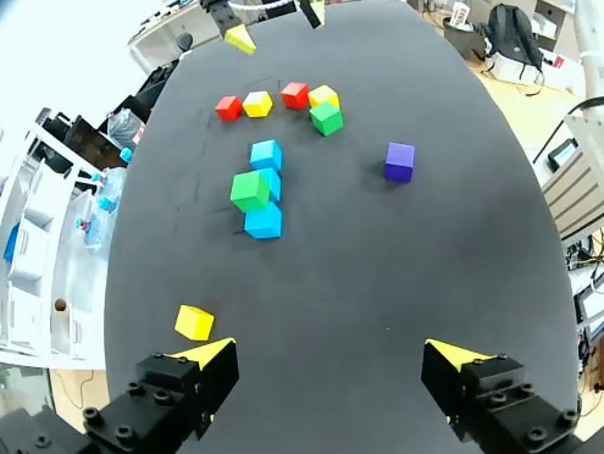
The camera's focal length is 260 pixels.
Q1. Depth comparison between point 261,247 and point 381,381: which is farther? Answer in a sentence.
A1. Point 261,247 is farther.

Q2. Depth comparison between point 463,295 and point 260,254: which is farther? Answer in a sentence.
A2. Point 260,254 is farther.

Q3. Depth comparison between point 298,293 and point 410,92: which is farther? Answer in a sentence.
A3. Point 410,92 is farther.

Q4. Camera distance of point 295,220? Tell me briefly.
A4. Somewhere near 289mm.

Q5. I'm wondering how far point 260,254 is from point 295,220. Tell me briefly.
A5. Straight line: 55mm.

